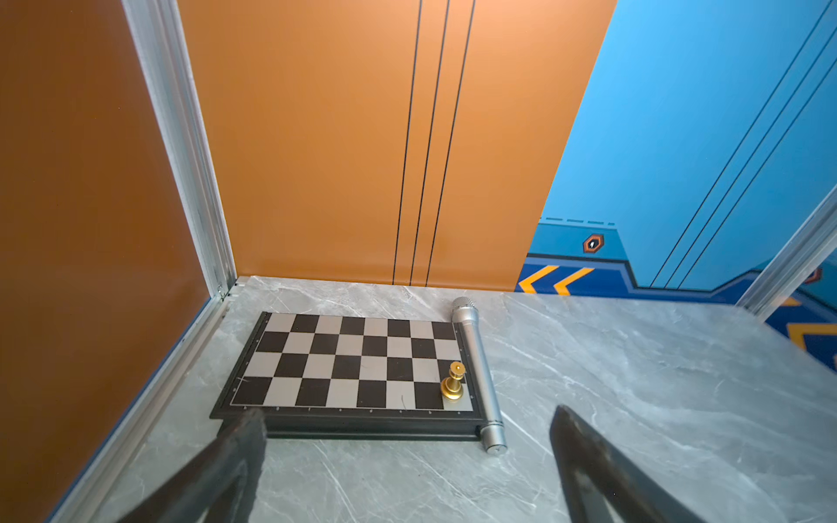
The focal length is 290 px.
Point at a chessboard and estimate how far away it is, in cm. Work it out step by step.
Pixel: (338, 376)
Edge pixels: (346, 437), (352, 317)
Size in pixels = √((352 − 346)² + (437 − 317)²) = 120 px
Real size ≈ 15.6 cm
Distance = focal length × real size ÷ size in pixels = 290 × 15.6 ÷ 120 = 37.7 cm
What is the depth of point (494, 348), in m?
0.497
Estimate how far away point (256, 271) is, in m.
0.601
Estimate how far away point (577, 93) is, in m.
0.466
